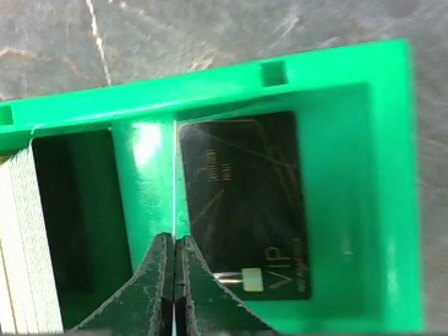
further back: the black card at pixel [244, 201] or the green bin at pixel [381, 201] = black card
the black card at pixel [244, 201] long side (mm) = 75
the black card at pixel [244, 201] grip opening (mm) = 45
